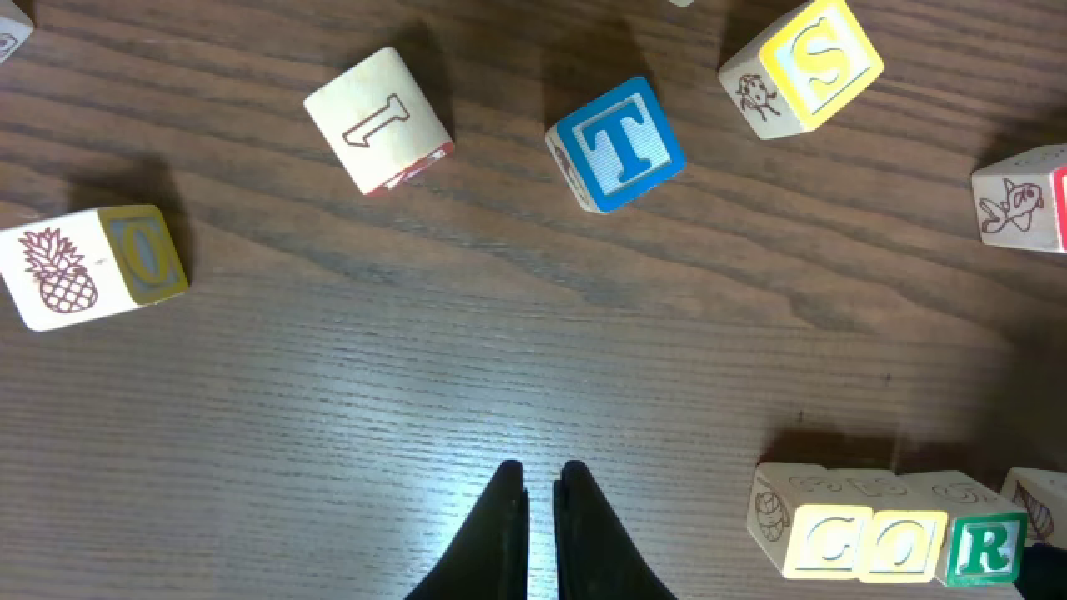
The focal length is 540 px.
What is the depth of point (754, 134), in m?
0.19
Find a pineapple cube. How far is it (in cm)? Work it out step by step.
Pixel: (92, 265)
Endpoints: (77, 212), (103, 318)
Span in the image = sqrt((103 - 77)^2 + (318 - 212)^2) = 109 px
Actual span: about 3.0 cm
Distance from the camera = focal length * actual span / span in the image = 540 * 3.0 / 109 = 14.9 cm
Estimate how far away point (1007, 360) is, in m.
0.22
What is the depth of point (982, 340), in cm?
21.6
